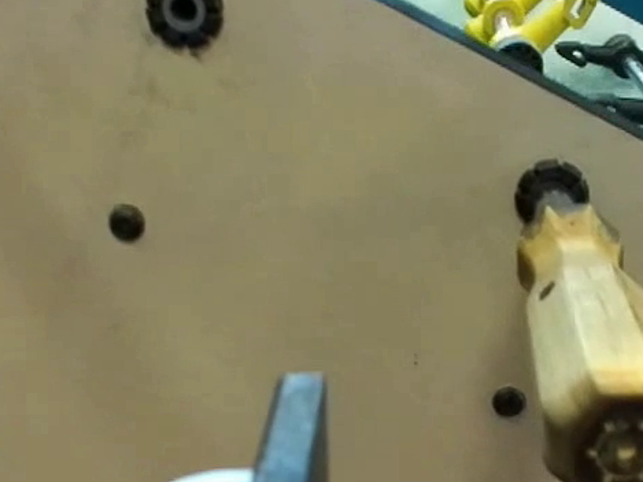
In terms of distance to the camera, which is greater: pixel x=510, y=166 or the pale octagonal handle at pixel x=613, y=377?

pixel x=510, y=166

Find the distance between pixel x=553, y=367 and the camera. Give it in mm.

about 220 mm

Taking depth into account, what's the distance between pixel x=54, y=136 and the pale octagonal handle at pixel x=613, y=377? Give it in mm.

about 246 mm

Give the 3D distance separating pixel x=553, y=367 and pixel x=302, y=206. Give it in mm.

about 174 mm

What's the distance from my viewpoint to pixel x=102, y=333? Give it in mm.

about 407 mm

